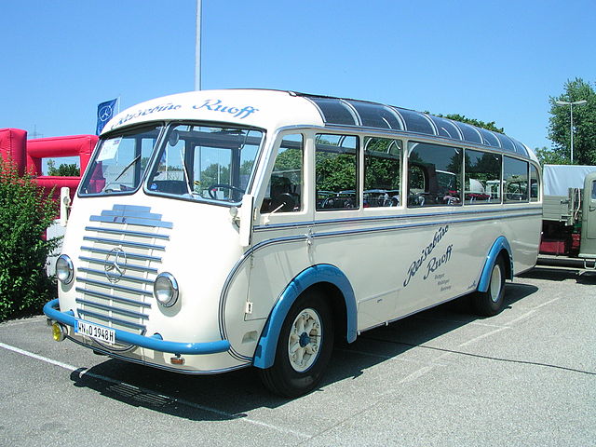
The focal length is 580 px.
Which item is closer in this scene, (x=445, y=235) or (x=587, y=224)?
(x=445, y=235)

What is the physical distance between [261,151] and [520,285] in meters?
8.80

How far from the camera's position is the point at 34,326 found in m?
7.63

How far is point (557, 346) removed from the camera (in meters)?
6.96

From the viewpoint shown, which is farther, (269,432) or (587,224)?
(587,224)

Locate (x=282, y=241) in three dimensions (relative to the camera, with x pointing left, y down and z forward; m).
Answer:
(0.13, 0.15, 4.82)

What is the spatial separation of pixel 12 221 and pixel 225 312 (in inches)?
187

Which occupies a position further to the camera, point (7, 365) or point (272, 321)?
point (7, 365)

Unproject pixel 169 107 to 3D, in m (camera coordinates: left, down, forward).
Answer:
(1.14, -1.03, 5.21)

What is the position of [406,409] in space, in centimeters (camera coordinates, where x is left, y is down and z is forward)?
(-90, 155, 487)

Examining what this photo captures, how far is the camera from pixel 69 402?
4898 mm

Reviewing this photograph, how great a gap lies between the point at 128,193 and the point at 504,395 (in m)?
3.76

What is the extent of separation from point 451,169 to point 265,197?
11.8ft

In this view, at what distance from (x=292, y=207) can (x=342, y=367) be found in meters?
2.03

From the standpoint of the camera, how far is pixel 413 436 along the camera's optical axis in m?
4.32

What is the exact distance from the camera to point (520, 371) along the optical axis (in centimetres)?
597

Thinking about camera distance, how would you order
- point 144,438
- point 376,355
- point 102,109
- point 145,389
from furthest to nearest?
point 102,109, point 376,355, point 145,389, point 144,438

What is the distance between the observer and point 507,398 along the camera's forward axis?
5.17 metres

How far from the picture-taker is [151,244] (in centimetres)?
450

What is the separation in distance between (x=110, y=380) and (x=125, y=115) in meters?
2.51

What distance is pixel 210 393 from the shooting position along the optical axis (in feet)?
17.2

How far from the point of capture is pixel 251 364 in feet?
15.3

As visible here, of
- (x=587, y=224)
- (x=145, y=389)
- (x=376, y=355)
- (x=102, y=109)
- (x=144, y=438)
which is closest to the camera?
(x=144, y=438)
